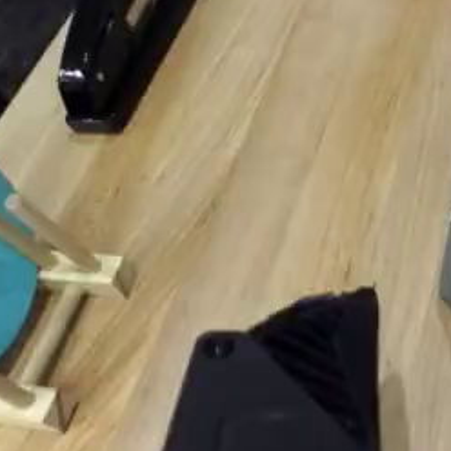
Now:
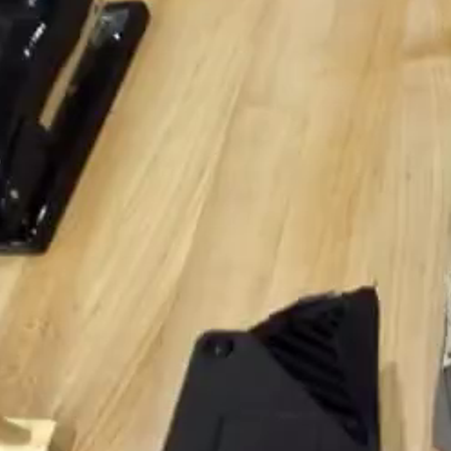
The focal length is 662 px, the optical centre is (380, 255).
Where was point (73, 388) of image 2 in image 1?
[138, 237]
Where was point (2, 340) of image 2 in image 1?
[81, 200]
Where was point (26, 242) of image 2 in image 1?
[106, 123]
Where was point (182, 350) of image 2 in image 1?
[232, 214]
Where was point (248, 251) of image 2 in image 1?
[295, 139]
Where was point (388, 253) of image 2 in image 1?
[418, 144]
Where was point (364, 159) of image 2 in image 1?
[405, 67]
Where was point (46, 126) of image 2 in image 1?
[131, 24]
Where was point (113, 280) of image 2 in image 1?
[178, 157]
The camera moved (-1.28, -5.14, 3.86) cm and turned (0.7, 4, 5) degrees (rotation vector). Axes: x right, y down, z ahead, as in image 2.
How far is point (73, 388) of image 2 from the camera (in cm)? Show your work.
Match in image 1: (138, 237)
Lens distortion: small
Corrected for the turn = (138, 237) rotated by (-0.7, -4, -5) degrees = (84, 269)
Shift in y = 269 − 388 = -119 px
Pixels from centre = 269 − 255 = 14 px
Depth = (focal length × move down − pixels from centre × move ahead) / shift = (662 × (-5.14) − 14 × 3.86) / (-119) = (-3402.68 − 54.04) / (-119) = -3456.72 / (-119) = 29.0 cm
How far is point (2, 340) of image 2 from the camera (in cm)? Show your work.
Match in image 1: (81, 200)
Lens distortion: small
Corrected for the turn = (81, 200) rotated by (-0.7, -4, -5) degrees = (20, 236)
Shift in y = 236 − 340 = -104 px
Pixels from centre = 236 − 255 = -19 px
Depth = (focal length × move down − pixels from centre × move ahead) / shift = (662 × (-5.14) − (-19) × 3.86) / (-104) = (-3402.68 − (-73.34)) / (-104) = -3329.34 / (-104) = 32.0 cm
